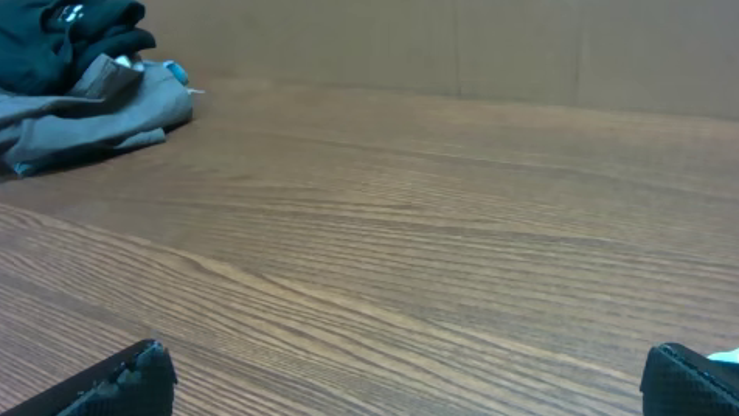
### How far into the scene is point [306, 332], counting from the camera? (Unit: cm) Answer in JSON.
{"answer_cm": 34.2}

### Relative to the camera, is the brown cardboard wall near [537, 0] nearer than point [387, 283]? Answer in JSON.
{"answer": false}

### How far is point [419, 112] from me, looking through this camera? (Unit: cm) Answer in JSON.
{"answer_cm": 61.5}

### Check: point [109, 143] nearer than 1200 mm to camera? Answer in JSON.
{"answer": true}

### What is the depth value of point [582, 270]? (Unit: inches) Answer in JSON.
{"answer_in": 13.9}

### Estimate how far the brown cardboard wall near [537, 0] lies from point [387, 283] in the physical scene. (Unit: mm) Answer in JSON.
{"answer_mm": 371}

